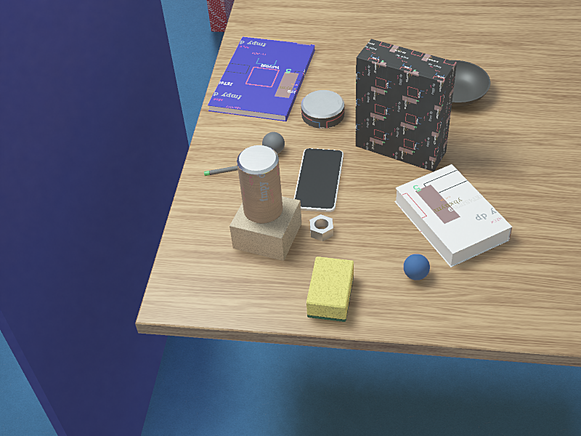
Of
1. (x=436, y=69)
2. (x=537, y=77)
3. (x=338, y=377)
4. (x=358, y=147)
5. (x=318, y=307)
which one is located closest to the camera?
(x=318, y=307)

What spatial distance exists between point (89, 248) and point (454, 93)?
2.651 ft

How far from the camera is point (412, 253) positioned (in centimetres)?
136.4

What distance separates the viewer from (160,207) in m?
2.17

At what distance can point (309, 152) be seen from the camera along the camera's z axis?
1.53m

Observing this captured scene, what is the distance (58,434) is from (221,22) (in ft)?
6.80

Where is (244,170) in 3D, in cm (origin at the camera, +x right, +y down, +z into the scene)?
(-7.2, -7.4, 126.5)

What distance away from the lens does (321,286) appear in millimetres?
1277

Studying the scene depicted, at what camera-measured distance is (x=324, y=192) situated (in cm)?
146.0

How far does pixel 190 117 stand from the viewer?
2.96 m

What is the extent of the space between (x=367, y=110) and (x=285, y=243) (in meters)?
0.30

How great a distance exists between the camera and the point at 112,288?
1827 mm

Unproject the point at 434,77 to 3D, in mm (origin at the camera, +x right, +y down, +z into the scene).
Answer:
(239, -233, 1350)

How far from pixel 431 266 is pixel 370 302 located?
127 millimetres

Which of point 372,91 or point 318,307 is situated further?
point 372,91

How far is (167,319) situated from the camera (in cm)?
129.9

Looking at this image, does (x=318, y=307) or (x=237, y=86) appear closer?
(x=318, y=307)
